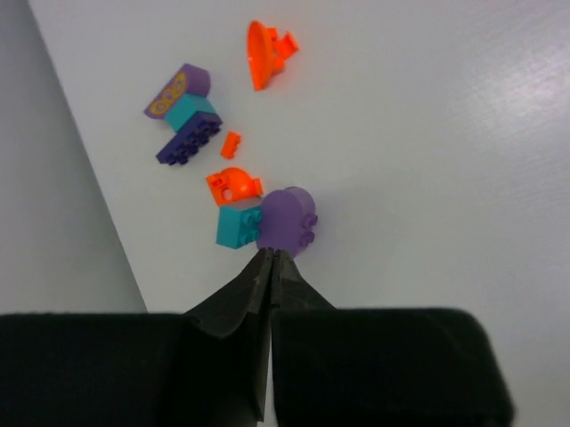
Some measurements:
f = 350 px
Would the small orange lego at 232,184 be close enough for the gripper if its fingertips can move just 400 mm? Yes
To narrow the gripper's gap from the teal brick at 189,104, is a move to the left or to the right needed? Left
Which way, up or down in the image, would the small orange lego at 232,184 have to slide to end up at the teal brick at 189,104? Up
